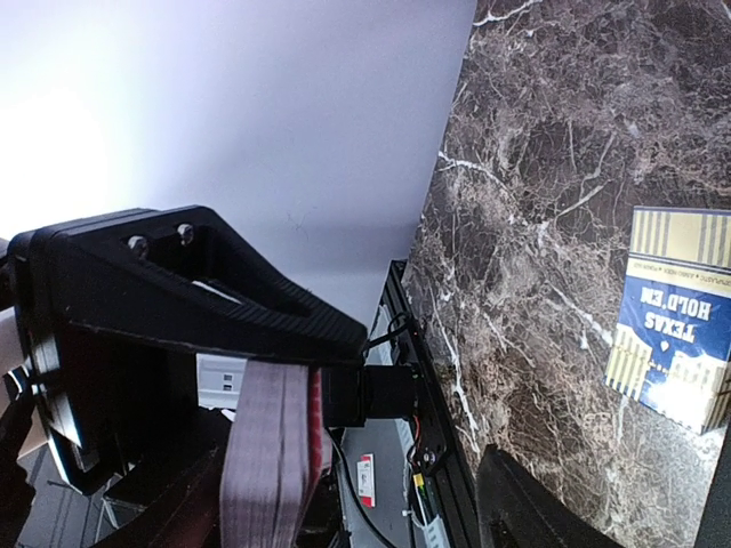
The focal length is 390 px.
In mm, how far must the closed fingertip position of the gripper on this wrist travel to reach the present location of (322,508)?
36

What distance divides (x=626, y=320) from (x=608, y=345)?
3.8cm

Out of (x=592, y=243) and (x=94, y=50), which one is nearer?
(x=592, y=243)

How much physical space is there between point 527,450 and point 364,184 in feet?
1.244

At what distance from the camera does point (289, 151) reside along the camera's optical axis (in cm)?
47.3

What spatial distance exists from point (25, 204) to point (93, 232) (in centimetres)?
58.0

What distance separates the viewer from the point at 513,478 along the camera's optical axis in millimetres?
73

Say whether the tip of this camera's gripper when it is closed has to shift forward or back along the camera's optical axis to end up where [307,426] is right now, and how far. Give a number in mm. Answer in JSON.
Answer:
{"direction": "back", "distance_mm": 24}

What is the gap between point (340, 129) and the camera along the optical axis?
18.29 inches

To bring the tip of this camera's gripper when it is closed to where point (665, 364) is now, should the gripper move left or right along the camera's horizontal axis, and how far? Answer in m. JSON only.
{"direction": "right", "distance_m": 0.135}

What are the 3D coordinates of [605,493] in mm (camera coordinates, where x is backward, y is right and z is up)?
(-164, 140, -122)

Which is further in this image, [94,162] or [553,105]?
[94,162]

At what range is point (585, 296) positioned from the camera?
0.690 ft

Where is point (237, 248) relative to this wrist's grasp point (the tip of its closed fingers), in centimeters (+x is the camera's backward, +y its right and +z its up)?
(-2.5, -3.7, 6.0)

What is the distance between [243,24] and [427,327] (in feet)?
1.363

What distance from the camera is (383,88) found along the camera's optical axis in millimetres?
441

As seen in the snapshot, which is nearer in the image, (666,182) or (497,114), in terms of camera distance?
(666,182)

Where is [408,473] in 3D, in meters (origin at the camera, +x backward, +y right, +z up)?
(-0.433, 0.065, -0.242)

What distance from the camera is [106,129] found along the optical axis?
415mm

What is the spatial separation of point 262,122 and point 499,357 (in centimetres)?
37.6

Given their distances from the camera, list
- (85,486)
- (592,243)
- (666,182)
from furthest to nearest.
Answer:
(592,243) > (666,182) > (85,486)

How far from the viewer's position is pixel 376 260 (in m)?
0.583

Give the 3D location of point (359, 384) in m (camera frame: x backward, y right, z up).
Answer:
(-0.398, 0.005, -0.114)

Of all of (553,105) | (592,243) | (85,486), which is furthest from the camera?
(553,105)

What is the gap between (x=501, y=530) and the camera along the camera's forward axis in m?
0.077

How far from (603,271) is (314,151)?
37.6 centimetres

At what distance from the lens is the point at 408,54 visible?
1.376 feet
